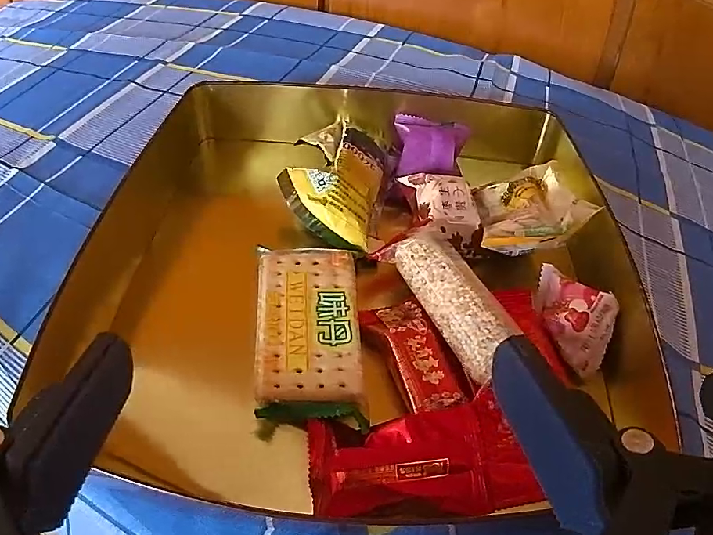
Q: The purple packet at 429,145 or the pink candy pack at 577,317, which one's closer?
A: The pink candy pack.
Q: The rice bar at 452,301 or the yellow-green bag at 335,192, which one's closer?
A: The rice bar.
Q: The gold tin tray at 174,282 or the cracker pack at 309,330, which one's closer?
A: The cracker pack.
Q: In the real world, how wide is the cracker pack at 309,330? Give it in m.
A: 0.048 m.
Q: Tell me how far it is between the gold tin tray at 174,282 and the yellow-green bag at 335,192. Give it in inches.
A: 4.2 in.
